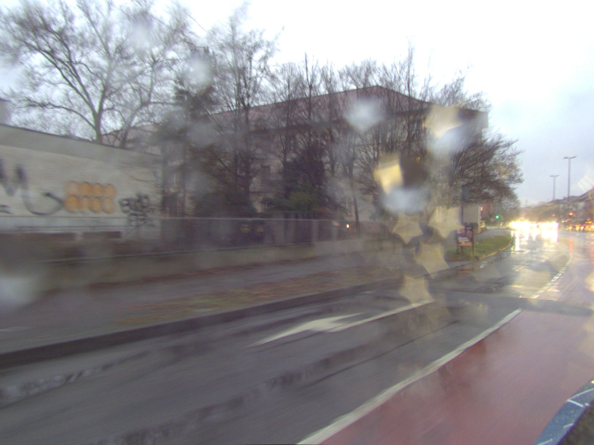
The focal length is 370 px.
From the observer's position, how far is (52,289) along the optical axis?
642 centimetres

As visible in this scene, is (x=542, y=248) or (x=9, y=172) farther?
(x=542, y=248)

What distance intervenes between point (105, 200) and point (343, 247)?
13.2 meters

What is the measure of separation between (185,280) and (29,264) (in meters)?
2.87

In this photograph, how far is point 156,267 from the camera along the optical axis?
26.7ft

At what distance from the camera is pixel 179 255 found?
858 cm

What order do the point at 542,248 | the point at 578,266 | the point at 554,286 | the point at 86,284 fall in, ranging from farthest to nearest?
1. the point at 542,248
2. the point at 578,266
3. the point at 554,286
4. the point at 86,284

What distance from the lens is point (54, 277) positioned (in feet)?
21.4

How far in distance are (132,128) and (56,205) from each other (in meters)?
9.61

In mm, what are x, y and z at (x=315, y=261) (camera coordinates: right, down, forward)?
(597, 1196, 11891)

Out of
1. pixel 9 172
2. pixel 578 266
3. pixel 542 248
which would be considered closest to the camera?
pixel 578 266

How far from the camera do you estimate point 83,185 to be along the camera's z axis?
18336 mm

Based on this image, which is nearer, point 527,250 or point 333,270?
point 333,270

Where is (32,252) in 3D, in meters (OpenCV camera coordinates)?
(-4.92, 0.53, 6.67)

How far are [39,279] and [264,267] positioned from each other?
521 cm

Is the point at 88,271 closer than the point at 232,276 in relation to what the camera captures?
Yes

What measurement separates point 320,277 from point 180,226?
3.80m

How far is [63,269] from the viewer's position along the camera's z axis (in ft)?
21.8

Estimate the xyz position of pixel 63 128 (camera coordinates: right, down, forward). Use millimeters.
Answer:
(-22222, -8659, 34198)

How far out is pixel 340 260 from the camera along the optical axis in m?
12.5

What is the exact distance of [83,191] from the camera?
1834cm

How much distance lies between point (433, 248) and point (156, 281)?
14.4m

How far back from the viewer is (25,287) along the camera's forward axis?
6198mm
